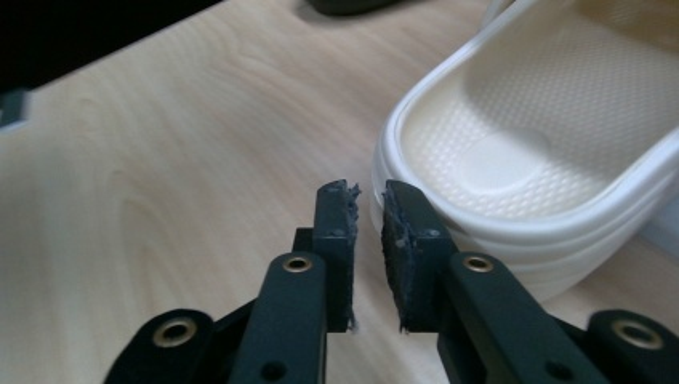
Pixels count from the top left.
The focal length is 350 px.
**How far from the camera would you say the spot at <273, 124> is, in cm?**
22.1 cm from the camera.

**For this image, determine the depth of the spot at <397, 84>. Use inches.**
About 8.9 in.

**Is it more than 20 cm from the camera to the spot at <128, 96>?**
Yes.

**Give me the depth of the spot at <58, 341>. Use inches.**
Looks like 6.3 in.

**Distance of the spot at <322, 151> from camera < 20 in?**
Yes.

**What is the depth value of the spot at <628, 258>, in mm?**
Roughly 143 mm from the viewpoint.

